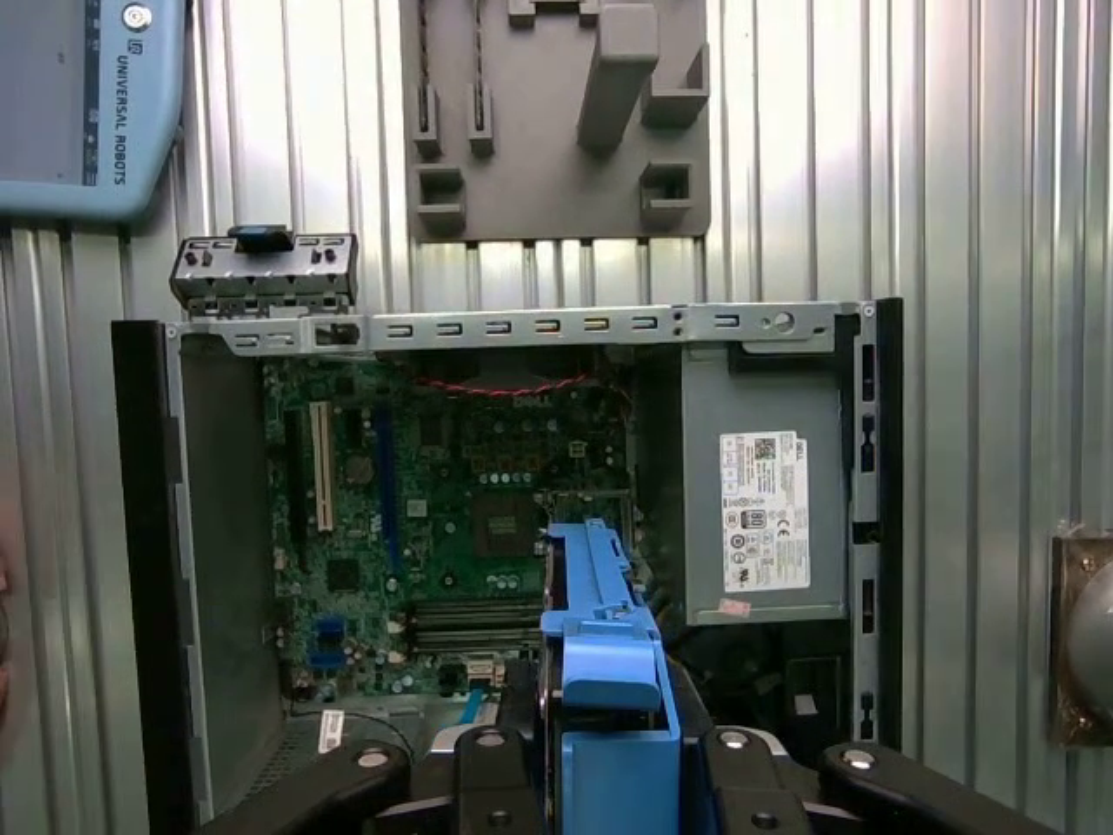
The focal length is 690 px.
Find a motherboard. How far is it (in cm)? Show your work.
Location: (454, 505)
Opposite edges: (272, 530), (632, 520)
Apparent size = √((632 − 272)² + (530 − 520)²) = 360 px
True size ≈ 24.4 cm
Distance from the camera = focal length × true size / apparent size = 690 × 24.4 / 360 = 46.8 cm
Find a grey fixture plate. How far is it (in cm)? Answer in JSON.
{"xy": [557, 113], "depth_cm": 46.4}
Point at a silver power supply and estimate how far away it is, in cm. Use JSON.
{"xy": [766, 505], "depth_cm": 33.3}
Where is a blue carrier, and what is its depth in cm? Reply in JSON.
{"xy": [600, 681], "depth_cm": 12.0}
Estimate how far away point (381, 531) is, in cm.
46.8
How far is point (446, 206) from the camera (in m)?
0.431
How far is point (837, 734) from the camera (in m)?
0.341
